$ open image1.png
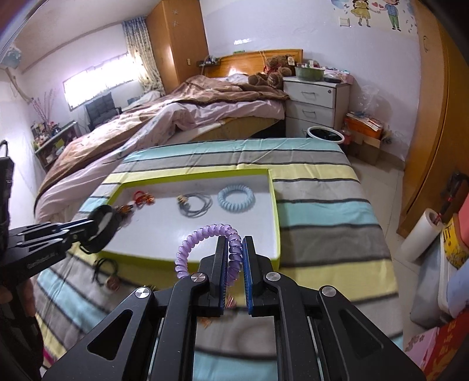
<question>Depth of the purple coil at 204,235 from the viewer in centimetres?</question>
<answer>13.4</answer>
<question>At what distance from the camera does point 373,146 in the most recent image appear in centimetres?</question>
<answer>100.5</answer>
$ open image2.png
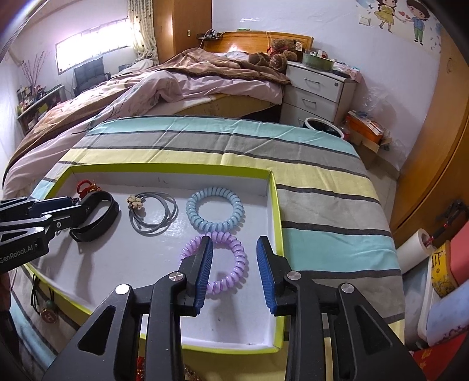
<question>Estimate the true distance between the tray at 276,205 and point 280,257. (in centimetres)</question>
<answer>5.7</answer>
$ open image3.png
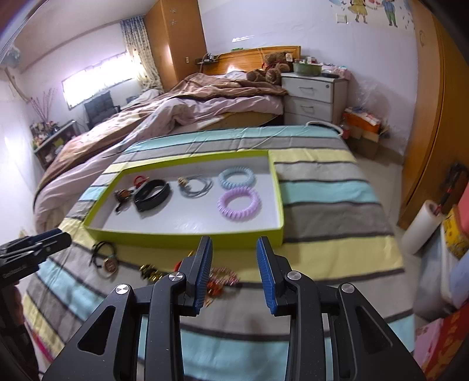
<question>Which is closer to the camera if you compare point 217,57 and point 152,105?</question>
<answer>point 152,105</answer>
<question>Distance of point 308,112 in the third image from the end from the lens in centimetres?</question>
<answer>106.5</answer>
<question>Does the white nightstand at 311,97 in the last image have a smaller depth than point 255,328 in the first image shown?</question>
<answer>no</answer>
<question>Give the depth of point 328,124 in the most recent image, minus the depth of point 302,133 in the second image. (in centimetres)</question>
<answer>72.0</answer>
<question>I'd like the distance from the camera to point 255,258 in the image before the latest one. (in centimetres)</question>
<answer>14.2</answer>
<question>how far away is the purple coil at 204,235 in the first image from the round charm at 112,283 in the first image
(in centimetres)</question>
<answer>16.2</answer>
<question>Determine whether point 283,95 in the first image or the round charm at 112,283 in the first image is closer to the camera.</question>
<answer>round charm at 112,283 in the first image</answer>
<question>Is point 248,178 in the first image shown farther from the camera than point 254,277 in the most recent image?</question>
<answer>yes</answer>
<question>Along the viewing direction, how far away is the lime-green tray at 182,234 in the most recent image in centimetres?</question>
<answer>17.0</answer>
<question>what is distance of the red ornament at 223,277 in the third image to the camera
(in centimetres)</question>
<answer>16.3</answer>
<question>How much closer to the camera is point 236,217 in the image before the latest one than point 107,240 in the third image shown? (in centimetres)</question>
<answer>4.5</answer>
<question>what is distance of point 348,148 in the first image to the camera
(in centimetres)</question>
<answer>118.9</answer>
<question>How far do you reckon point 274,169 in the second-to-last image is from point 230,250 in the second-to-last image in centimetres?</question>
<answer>12.2</answer>
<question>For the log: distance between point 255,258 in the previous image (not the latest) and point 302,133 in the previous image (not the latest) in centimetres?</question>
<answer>23.7</answer>
